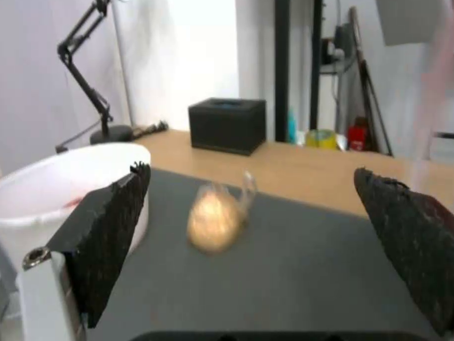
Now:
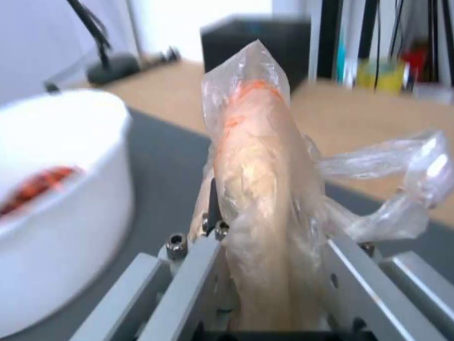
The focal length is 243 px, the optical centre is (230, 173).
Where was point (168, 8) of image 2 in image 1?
[159, 92]
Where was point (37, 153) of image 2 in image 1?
[77, 184]
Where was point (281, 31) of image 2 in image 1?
[245, 109]
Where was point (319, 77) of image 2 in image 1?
[276, 143]
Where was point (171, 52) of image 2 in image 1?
[161, 124]
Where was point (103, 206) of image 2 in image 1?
hidden
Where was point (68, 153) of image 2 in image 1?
[99, 185]
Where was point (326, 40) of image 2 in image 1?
[279, 116]
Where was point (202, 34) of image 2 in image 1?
[190, 110]
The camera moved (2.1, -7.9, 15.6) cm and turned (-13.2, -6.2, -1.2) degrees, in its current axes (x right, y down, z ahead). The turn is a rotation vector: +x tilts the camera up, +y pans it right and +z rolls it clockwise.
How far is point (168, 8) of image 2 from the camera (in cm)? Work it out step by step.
In image 1: (159, 92)
Lens distortion: small, but non-square pixels can throw off triangulation
Depth by eye ~ 72.8 cm
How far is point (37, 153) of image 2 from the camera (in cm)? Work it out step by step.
In image 1: (77, 184)
Lens distortion: small
With the camera's turn undone = (77, 184) rotated by (13.2, 6.2, 1.2) degrees = (110, 126)
Disparity in x = 110 - 37 = 73 px
Pixels from centre = 110 - 230 = -120 px
Depth = (focal length * move right - pixels from centre * move ahead) / disparity = (243 * 2.1 - (-120) * 15.6) / 73 = (510.3 - (-1872)) / 73 = 2382.3 / 73 = 32.6 cm
